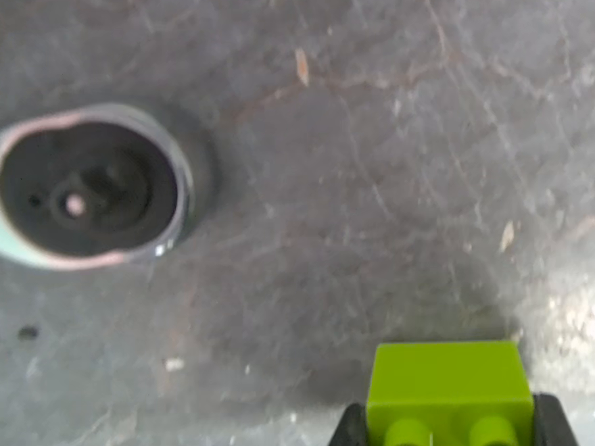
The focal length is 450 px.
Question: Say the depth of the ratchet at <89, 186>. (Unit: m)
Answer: 0.09 m

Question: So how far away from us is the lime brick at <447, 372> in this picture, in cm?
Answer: 9 cm

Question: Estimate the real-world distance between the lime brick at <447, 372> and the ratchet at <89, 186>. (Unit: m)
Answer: 0.07 m

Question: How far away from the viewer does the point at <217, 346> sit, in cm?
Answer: 12 cm

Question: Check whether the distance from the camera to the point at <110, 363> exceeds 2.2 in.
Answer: yes

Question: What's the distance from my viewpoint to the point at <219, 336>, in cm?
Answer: 12 cm

